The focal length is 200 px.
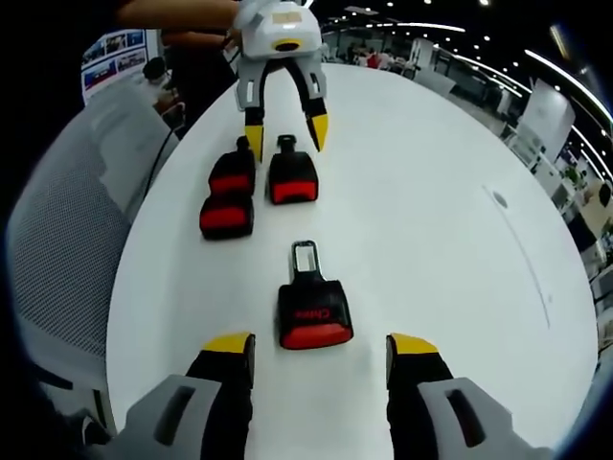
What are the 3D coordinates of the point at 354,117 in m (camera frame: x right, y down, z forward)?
(0.090, -0.258, 0.377)

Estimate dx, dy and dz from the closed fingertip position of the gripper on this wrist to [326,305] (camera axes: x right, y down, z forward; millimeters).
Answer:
(5, -17, 3)

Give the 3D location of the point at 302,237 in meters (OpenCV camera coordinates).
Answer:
(-0.010, 0.000, 0.192)

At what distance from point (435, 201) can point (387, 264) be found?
132 millimetres

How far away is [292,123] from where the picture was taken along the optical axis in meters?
0.340

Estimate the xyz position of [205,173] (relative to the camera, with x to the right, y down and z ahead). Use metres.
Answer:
(-0.150, -0.088, 0.245)

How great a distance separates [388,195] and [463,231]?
0.369ft

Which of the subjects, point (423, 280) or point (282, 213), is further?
point (282, 213)

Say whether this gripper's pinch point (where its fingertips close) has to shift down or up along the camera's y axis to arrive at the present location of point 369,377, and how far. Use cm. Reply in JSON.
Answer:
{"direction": "down", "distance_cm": 4.4}

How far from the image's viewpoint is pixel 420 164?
28.6cm

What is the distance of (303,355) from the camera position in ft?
0.434

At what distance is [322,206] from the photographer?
21.6 cm

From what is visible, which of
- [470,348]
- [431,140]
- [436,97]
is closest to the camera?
[470,348]

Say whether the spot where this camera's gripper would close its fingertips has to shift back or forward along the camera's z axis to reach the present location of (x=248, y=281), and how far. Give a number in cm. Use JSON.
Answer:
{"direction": "forward", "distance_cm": 3.8}

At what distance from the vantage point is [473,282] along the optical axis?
0.169 metres

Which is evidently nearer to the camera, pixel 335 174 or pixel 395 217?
pixel 395 217

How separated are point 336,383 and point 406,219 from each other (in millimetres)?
180

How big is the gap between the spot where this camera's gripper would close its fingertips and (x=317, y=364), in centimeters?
3.2

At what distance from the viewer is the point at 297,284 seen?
143 mm

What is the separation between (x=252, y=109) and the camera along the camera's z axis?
0.629ft

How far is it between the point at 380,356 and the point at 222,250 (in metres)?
0.167

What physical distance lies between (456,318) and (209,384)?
0.201 metres

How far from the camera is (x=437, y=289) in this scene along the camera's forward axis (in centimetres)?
16.5

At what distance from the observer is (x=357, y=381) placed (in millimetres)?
121

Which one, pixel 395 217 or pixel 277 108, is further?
pixel 277 108

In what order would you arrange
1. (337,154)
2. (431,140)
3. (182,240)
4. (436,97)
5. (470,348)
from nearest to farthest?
(470,348) < (182,240) < (337,154) < (431,140) < (436,97)

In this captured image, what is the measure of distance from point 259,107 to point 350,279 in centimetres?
20.7
